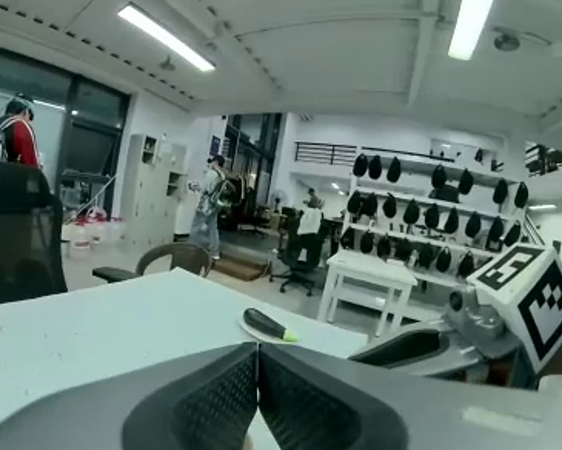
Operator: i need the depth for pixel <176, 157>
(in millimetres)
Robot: 3561
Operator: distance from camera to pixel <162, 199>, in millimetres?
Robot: 3461
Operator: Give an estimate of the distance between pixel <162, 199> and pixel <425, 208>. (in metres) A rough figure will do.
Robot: 3.66
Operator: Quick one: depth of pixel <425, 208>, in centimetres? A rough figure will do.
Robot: 234
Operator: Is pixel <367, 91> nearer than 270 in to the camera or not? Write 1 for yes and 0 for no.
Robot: 1
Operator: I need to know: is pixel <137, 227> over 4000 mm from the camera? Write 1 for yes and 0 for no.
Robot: 0
